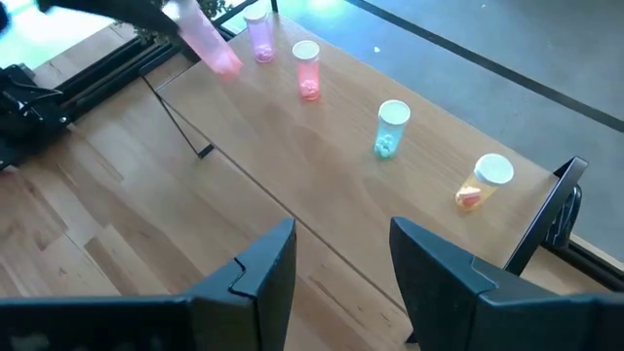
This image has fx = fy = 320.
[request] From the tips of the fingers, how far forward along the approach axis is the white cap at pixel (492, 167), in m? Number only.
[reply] 0.13
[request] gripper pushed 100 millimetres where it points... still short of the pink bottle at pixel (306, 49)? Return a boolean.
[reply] true
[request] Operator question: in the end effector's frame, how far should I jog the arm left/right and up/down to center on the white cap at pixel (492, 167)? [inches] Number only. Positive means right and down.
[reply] 5, 1
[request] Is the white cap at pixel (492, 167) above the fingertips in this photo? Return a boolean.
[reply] true
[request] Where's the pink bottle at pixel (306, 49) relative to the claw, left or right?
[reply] left
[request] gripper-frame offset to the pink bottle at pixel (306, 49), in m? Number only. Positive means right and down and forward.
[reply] -0.02, -0.06, 0.24
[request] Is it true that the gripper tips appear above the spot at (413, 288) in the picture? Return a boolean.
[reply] true
